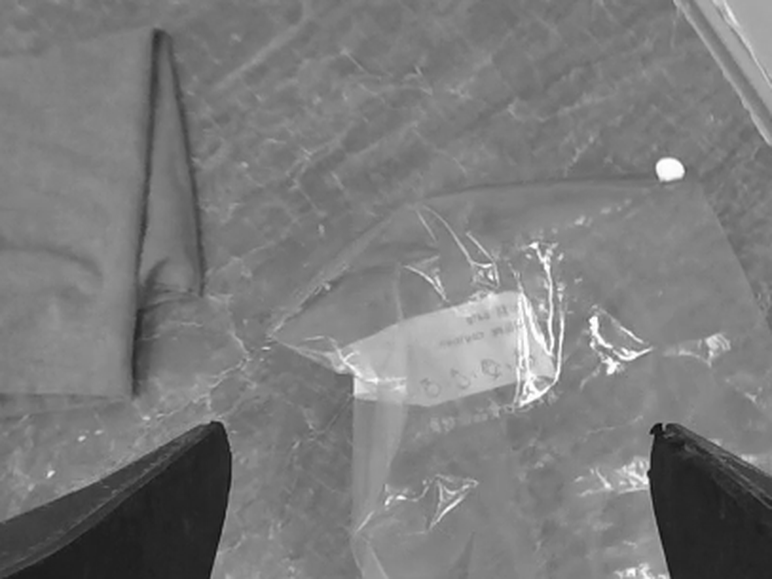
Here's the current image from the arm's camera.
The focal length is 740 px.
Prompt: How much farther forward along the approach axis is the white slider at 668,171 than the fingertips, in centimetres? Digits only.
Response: 26.0

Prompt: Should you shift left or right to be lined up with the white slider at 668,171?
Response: right

